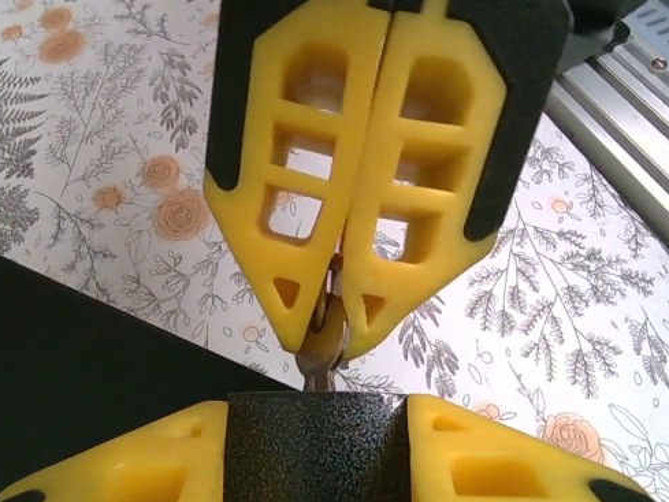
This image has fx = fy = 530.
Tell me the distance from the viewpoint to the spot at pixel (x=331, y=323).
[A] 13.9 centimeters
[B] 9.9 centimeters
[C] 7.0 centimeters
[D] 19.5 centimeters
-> [B]
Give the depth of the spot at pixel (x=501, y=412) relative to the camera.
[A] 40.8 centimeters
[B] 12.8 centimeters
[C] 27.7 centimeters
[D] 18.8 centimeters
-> [C]
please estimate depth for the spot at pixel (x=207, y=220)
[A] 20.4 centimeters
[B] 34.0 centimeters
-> [B]
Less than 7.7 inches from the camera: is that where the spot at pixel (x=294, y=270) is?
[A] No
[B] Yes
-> [B]
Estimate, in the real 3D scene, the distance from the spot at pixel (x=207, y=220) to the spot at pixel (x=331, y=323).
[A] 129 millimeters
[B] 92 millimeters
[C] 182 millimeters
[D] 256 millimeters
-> [D]
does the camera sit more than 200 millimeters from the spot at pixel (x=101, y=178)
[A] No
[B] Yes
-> [B]
